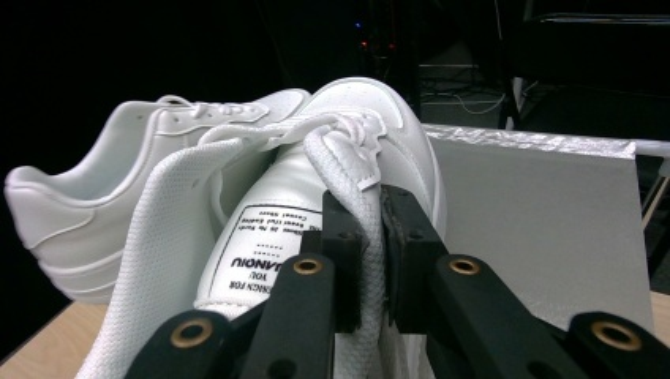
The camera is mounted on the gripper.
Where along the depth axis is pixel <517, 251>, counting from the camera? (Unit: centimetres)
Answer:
21
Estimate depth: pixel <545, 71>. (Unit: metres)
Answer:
0.76
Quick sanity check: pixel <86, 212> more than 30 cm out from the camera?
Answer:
No
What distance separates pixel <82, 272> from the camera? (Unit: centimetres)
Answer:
22
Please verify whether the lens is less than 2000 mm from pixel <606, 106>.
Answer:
Yes
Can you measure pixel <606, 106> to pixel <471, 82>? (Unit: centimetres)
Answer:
118
